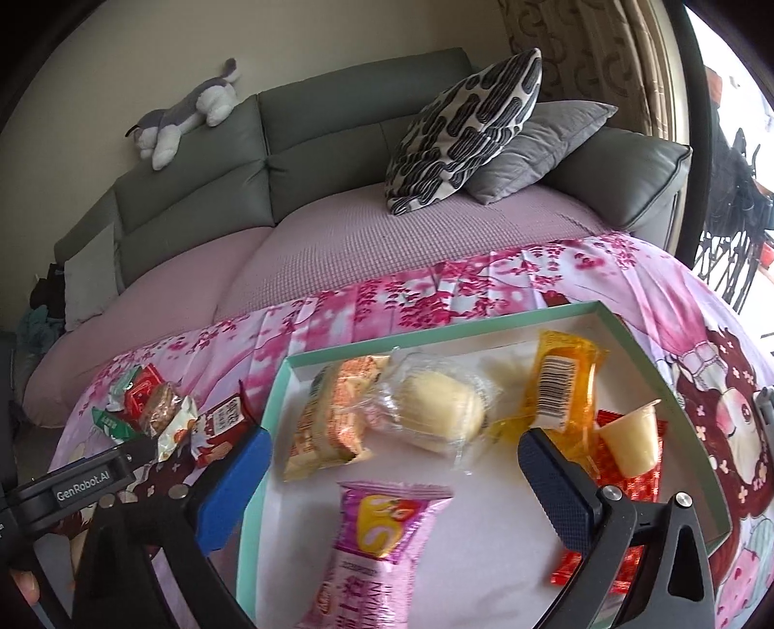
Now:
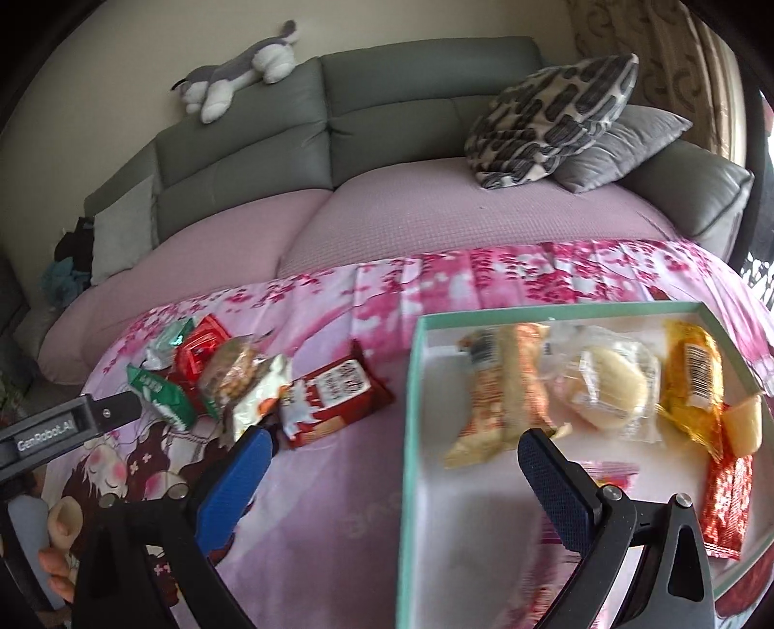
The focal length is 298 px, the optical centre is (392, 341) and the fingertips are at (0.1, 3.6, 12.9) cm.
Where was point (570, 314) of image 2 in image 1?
[423, 340]
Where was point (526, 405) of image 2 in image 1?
[326, 432]
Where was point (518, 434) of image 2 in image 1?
[330, 455]
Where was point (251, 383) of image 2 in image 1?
[171, 419]
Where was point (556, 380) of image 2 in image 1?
[369, 409]
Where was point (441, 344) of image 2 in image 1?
[306, 379]
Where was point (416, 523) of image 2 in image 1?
[264, 525]
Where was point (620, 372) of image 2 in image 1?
[429, 399]
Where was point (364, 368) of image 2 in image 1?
[242, 403]
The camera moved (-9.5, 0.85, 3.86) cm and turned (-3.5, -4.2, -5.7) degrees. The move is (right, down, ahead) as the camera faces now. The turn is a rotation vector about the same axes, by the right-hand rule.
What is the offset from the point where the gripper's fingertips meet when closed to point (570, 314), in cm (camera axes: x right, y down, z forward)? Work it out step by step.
Match in image 1: (423, 340)
Lens distortion: too large to triangulate
Depth ≈ 20.0 cm
Right of the camera ≈ 13.7 cm
Down from the camera ≈ -2.1 cm
From the fingertips = (right, down, depth) − fingertips = (13.7, -2.1, 20.0) − (0.1, 3.6, 12.9) = (13.6, -5.7, 7.1) cm
Is that point where the fingertips would close? no
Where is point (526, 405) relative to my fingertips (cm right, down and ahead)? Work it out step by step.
Match in image 1: (326, 432)
Lens distortion: too large to triangulate
Depth ≈ 13.2 cm
Right of the camera ≈ 6.5 cm
Down from the camera ≈ 3.1 cm
From the fingertips = (right, down, depth) − fingertips = (6.5, 3.1, 13.2) − (0.1, 3.6, 12.9) = (6.4, -0.5, 0.3) cm
Is that point where the fingertips would close? no
